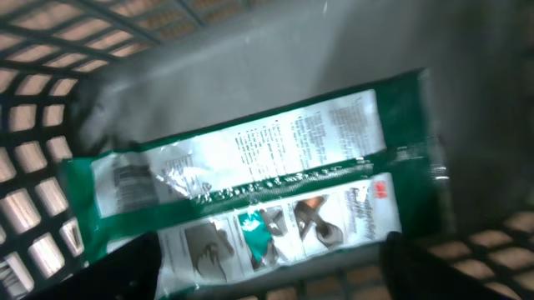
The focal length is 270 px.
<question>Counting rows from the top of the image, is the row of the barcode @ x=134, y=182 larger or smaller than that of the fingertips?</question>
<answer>Smaller.</answer>
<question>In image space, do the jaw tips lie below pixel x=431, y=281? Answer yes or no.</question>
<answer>No.</answer>
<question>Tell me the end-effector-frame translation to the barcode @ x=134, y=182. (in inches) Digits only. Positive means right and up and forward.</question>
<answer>[-4.3, -1.9, 4.5]</answer>
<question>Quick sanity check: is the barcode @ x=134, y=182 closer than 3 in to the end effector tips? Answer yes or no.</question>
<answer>No.</answer>
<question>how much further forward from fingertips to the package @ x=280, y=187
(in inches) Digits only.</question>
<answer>4.7</answer>
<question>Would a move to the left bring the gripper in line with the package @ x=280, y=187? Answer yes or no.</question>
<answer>No.</answer>
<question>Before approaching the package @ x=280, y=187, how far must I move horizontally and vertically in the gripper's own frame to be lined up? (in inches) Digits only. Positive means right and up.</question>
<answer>[0.4, -2.2]</answer>
